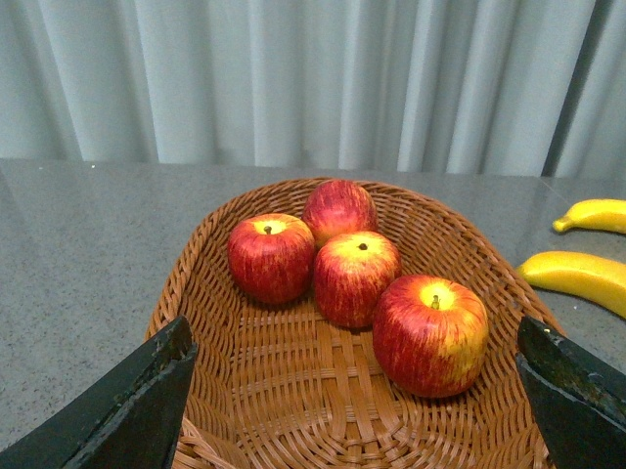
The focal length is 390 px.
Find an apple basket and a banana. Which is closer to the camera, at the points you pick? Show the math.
Apple basket: at (290, 391), depth ≈ 25.0 cm
Banana: at (590, 277), depth ≈ 34.4 cm
Comparison: 25.0 < 34.4
Closer: apple basket
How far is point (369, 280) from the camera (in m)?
0.270
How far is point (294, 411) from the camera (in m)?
0.237
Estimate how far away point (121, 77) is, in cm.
62.8
